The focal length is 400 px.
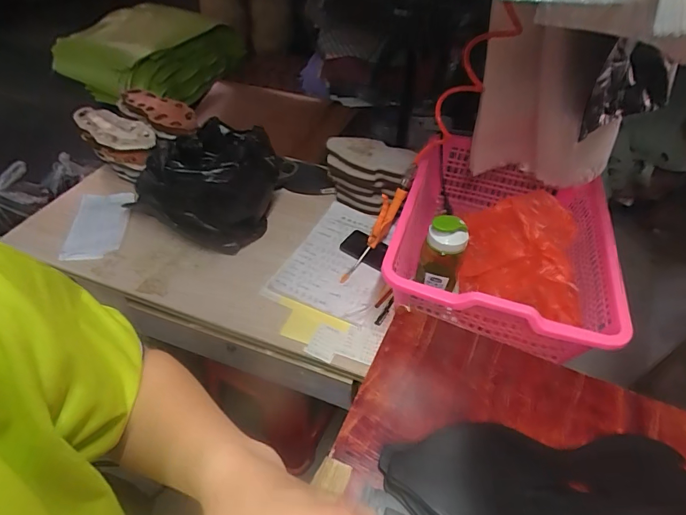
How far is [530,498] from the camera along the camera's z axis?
0.387 m

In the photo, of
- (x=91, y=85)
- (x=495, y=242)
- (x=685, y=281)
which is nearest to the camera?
(x=495, y=242)

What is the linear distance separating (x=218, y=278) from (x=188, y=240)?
0.410 ft

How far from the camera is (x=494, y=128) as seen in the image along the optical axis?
0.737 m

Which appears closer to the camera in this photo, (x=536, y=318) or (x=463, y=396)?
(x=463, y=396)

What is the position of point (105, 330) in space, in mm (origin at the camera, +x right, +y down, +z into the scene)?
(-172, 53, 291)

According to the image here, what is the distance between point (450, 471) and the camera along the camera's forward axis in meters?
0.411

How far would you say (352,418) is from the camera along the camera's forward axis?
1.467ft

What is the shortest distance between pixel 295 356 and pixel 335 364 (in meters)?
0.080

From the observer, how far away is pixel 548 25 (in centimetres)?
54.2

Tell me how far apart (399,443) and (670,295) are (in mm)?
1844

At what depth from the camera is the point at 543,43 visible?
1.899 ft

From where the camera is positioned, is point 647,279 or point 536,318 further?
point 647,279

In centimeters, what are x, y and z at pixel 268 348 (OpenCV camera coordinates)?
(-14.1, 17.1, 75.9)

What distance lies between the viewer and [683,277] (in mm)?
1682

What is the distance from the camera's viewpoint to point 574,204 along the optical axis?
841 millimetres

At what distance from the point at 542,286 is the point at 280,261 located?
519 millimetres

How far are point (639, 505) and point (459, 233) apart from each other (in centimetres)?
38.0

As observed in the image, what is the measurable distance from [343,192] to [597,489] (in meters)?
0.756

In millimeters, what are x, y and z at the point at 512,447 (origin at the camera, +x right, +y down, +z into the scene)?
(178, 200, 422)

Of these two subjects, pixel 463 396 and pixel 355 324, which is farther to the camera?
pixel 355 324

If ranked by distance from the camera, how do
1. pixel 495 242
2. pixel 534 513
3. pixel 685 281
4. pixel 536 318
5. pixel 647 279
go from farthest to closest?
pixel 647 279 → pixel 685 281 → pixel 495 242 → pixel 536 318 → pixel 534 513

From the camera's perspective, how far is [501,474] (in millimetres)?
404
